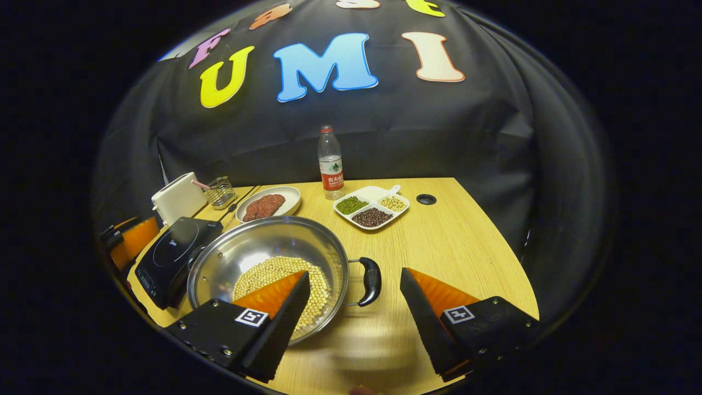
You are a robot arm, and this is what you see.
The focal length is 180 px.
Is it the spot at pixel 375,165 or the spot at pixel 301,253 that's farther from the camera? the spot at pixel 375,165
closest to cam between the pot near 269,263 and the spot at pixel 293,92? the pot near 269,263
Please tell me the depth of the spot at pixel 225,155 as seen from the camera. around 612 millimeters
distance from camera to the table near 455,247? around 283 millimeters
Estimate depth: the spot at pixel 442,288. around 96 millimeters
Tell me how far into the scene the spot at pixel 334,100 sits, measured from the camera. around 475 millimeters
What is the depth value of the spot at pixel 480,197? around 543 millimeters
